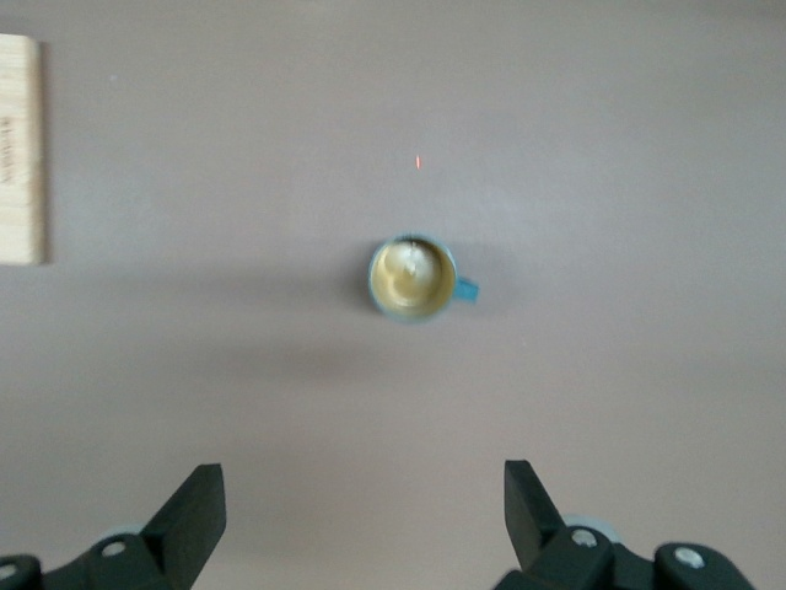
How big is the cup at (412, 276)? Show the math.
Actual size ≈ 9.8 cm
Edge pixels: (369, 292), (453, 261)
Size in pixels = sqrt((453 - 369)^2 + (292 - 261)^2) = 90 px
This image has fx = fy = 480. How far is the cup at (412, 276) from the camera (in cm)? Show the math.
Distance from the camera = focal length * actual size / size in pixels = 480 * 9.8 / 90 = 52.3 cm
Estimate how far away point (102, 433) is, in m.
0.550
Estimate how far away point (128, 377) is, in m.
0.543
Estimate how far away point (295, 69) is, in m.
0.508
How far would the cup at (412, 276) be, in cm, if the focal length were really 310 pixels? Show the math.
Distance from the camera = focal length * actual size / size in pixels = 310 * 9.8 / 90 = 33.8 cm
